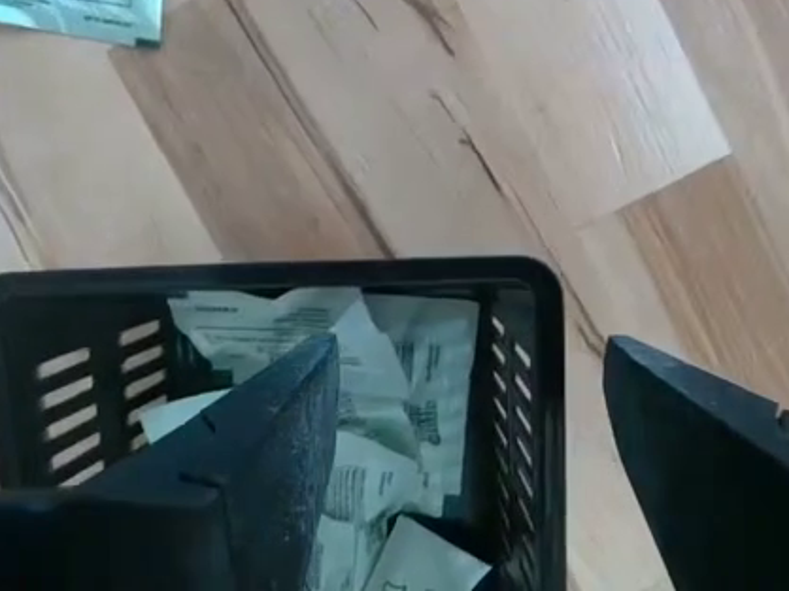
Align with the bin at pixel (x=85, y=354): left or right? left
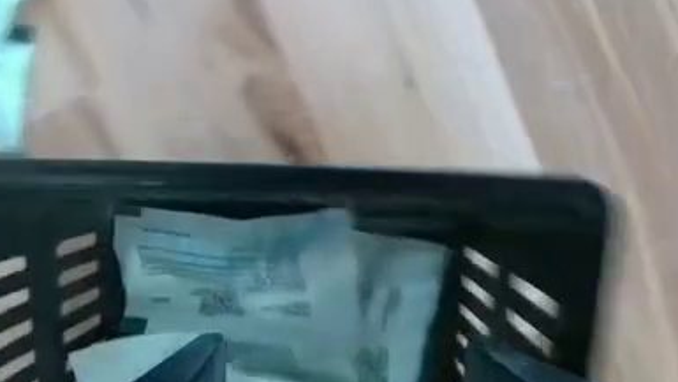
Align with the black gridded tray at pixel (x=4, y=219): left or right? left
